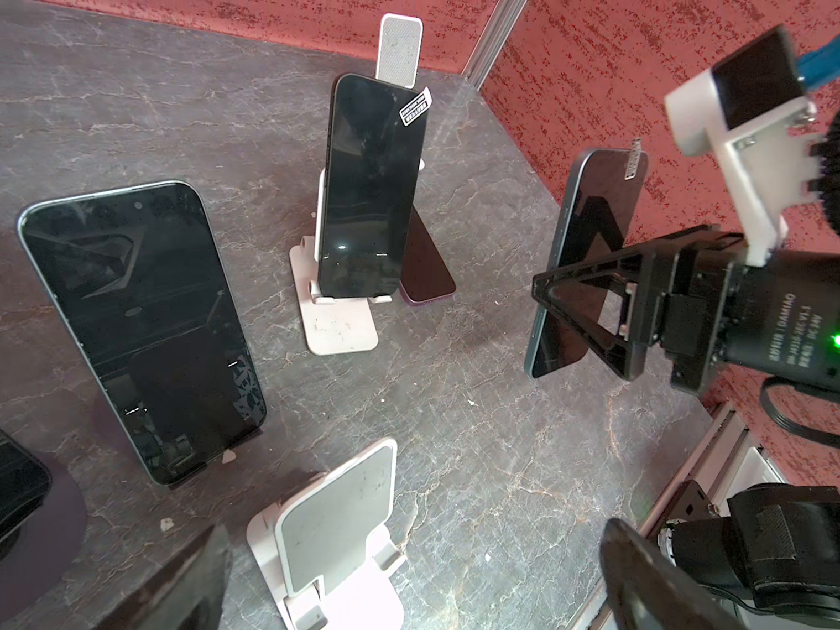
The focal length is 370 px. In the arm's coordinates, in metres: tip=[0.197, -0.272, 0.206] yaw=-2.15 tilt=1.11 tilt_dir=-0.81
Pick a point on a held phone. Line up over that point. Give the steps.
Held phone: pixel (599, 230)
Spot straight below the gripper: (314, 566)
Gap right in the picture ≈ 0.132 m
Gap up in the picture ≈ 0.171 m
Picture right, in the arm's axes = (cos(yaw), sin(yaw)) = (cos(-2.15), sin(-2.15)) = (-0.547, -0.837)
Picture up, in the arm's axes = (-sin(yaw), cos(yaw)) = (0.837, -0.547)
Move = gap right · picture right + gap up · picture up = 0.132 · (-0.547, -0.837) + 0.171 · (0.837, -0.547) = (0.071, -0.204) m
Target = tip + move = (0.197, -0.272) + (0.071, -0.204) = (0.268, -0.476) m
Distance to move = √(0.071² + (-0.204)²) = 0.216 m
Lined up already (within 0.02 m)? 0.216 ≥ 0.02, so no
